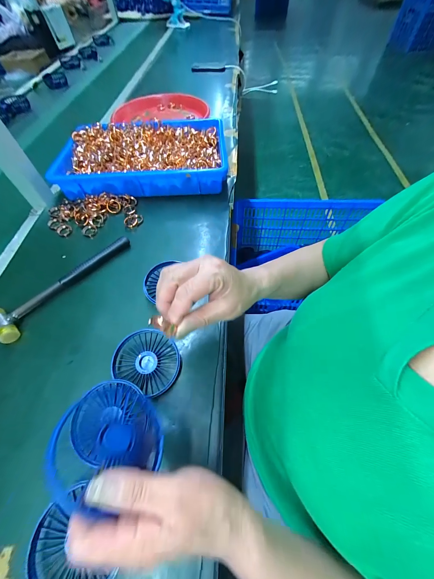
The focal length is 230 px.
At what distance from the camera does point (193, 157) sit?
54.1 cm

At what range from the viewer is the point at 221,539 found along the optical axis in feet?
0.54

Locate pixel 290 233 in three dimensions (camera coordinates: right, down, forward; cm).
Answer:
(36.8, -27.8, 115.8)

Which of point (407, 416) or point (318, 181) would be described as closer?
point (407, 416)

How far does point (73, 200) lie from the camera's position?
1.647 feet

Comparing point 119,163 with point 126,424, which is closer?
point 126,424

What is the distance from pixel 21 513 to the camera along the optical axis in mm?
242

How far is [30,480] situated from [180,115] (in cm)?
90.5

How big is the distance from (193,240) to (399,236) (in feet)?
1.06

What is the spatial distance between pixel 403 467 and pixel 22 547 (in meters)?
0.35

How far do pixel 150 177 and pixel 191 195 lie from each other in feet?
0.29

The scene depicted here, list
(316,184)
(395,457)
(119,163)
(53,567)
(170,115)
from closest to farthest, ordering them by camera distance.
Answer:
(395,457), (53,567), (119,163), (170,115), (316,184)

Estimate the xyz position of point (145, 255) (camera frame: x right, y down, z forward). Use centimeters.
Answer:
(-13.2, -6.2, 42.7)

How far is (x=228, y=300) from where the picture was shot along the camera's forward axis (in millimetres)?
236

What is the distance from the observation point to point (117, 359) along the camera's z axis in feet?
1.02

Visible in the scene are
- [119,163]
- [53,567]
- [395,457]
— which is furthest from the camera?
[119,163]

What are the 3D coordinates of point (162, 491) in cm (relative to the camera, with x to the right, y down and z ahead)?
(-3.8, 14.0, 16.1)

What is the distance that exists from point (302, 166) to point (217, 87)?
103.7 cm

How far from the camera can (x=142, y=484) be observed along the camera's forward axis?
0.16 metres

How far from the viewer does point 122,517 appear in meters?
0.15

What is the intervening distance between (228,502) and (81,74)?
50.56 inches

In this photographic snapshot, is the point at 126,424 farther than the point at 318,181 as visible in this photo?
No

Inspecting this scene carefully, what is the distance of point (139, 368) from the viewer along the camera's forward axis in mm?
308
